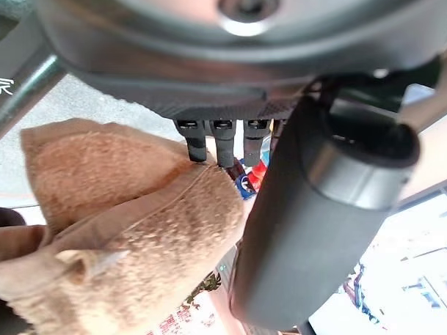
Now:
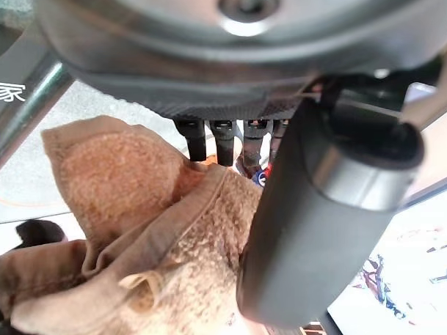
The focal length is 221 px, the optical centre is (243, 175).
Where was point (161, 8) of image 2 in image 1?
on the gripper
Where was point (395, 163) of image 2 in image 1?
on the gripper
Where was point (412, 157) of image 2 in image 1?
on the gripper
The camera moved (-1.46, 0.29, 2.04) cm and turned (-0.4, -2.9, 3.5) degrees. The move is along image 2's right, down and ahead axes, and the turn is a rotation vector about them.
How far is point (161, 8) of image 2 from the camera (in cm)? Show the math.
In image 1: it moves with the camera, so can't triangulate
Depth by eye: about 4.3 cm
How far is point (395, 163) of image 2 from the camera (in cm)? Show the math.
In image 1: it moves with the camera, so can't triangulate
Depth by eye: about 5.0 cm
